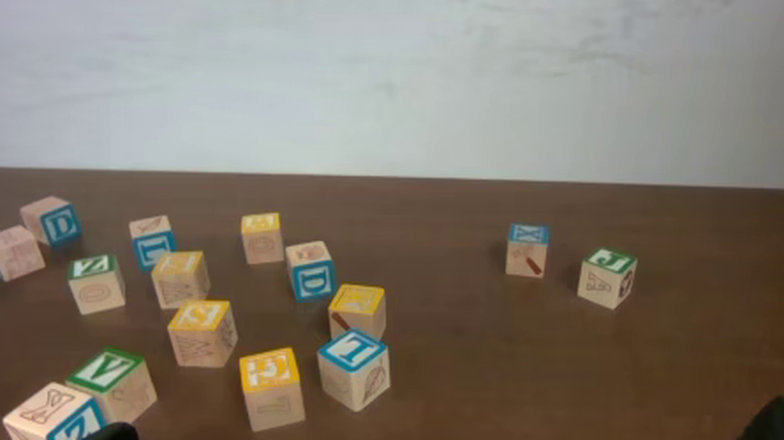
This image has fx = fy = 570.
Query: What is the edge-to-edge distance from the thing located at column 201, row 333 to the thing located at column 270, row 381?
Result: 1.5 inches
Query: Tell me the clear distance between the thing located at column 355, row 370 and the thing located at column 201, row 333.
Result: 2.8 inches
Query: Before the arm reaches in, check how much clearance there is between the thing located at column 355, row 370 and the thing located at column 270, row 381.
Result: 0.5 inches
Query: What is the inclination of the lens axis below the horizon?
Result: 27°
